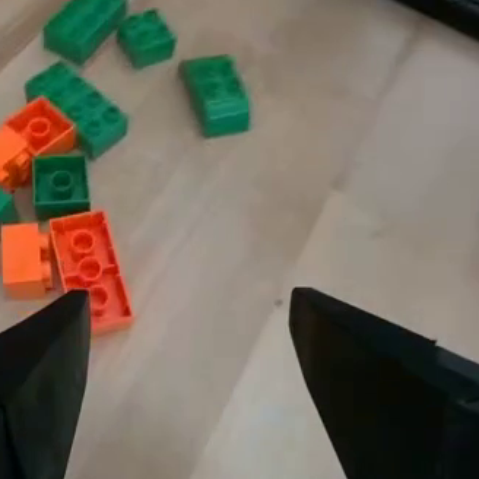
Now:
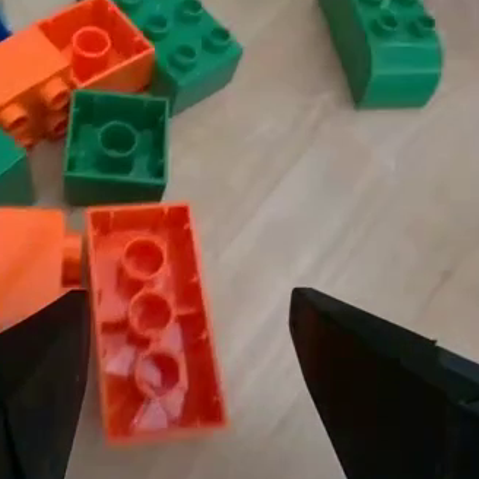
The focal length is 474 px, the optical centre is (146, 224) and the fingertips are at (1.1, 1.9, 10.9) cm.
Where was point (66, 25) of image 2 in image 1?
[23, 119]
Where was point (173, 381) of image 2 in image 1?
[104, 301]
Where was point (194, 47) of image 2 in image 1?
[99, 120]
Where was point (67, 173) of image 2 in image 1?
[36, 202]
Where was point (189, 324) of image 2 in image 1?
[111, 273]
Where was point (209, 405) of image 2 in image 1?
[123, 309]
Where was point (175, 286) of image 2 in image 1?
[102, 255]
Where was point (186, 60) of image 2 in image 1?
[95, 129]
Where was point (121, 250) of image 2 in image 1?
[70, 239]
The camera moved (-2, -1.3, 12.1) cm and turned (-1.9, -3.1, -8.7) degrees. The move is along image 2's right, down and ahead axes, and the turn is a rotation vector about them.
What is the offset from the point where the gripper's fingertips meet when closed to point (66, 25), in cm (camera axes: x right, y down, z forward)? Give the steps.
Match in image 1: (23, 119)
Lens distortion: small
Without the rotation = (23, 119) rotated by (1.9, 3.1, 8.7) degrees = (67, 88)
Disparity in y = 88 - 25 = 63 px
Pixels from centre = 88 - 224 = -136 px
Depth = (focal length · move down - pixels from centre · move ahead) / disparity = (474 · (-1.3) - (-136) · 12.1) / 63 = (-616.2 - (-1645.6)) / 63 = 1029.4 / 63 = 16.3 cm
Right of the camera = (x - centre x) · depth / focal length = (66 - 146) · 16.3 / 474 = -2.8 cm
Down from the camera = (y - centre y) · depth / focal length = (25 - 224) · 16.3 / 474 = -6.8 cm
From the fingertips = (right, down, depth) - fingertips = (-2.8, -6.8, 16.3) - (1.1, 1.9, 10.9) = (-3.9, -8.7, 5.4) cm
Between the fingers? no
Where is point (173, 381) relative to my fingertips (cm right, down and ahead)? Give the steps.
Match in image 1: (104, 301)
Lens distortion: small
Without the rotation = (104, 301) rotated by (1.9, 3.1, 8.7) degrees = (120, 280)
Disparity in y = 280 - 381 = -101 px
Pixels from centre = 280 - 224 = 56 px
Depth = (focal length · move down - pixels from centre · move ahead) / disparity = (474 · (-1.3) - 56 · 12.1) / (-101) = (-616.2 - 677.6) / (-101) = -1293.8 / (-101) = 12.8 cm
Right of the camera = (x - centre x) · depth / focal length = (173 - 146) · 12.8 / 474 = 0.7 cm
Down from the camera = (y - centre y) · depth / focal length = (381 - 224) · 12.8 / 474 = 4.2 cm
From the fingertips = (right, down, depth) - fingertips = (0.7, 4.2, 12.8) - (1.1, 1.9, 10.9) = (-0.4, 2.3, 1.9) cm
Between the fingers? no
